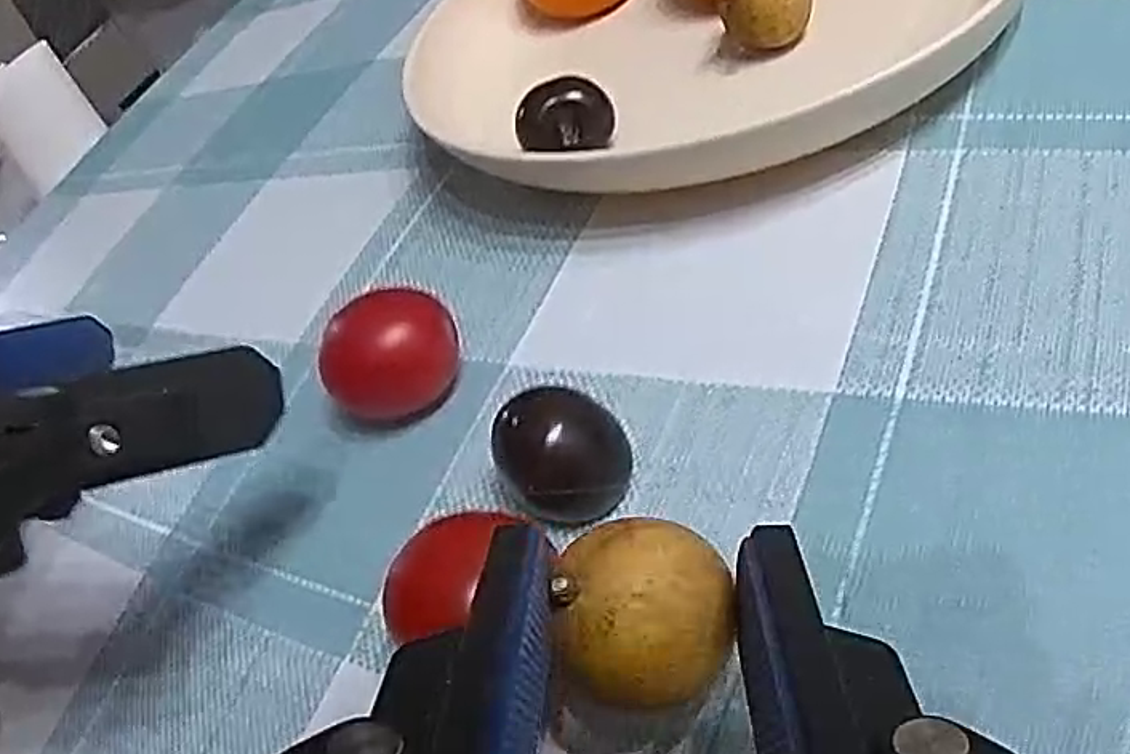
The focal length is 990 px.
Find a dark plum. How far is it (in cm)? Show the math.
Pixel: (564, 450)
Endpoints: (498, 476), (625, 434)
Size in pixels = √((625 − 498)² + (476 − 434)²) = 134 px
Physical size ≈ 2.4 cm
Distance = focal length × physical size / size in pixels = 990 × 2.4 / 134 = 17.7 cm
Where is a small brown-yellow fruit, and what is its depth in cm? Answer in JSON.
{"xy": [642, 613], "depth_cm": 12.3}
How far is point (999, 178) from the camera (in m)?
0.21
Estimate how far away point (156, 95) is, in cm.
47.8
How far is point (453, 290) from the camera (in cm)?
25.0
